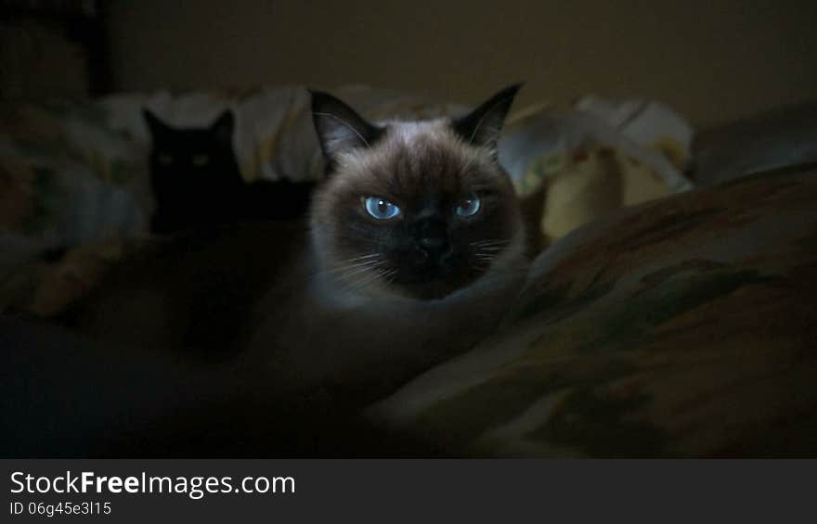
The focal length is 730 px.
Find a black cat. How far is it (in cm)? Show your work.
Position in the image: (212, 180)
Opposite edges: (150, 158), (304, 213)
Size in pixels = sqrt((304 - 150)^2 + (213 - 158)^2) = 164 px
True size: about 15.7 cm
Depth = focal length * true size / size in pixels = 730 * 15.7 / 164 = 69.9 cm
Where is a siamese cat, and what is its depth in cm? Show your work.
Position in the image: (334, 271)
Opposite edges: (104, 356), (512, 193)
Size in pixels = sqrt((512 - 104)^2 + (356 - 193)^2) = 439 px
True size: about 24.9 cm
Depth = focal length * true size / size in pixels = 730 * 24.9 / 439 = 41.4 cm
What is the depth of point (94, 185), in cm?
65.7
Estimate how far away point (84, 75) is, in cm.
94.3
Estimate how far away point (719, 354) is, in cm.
24.8
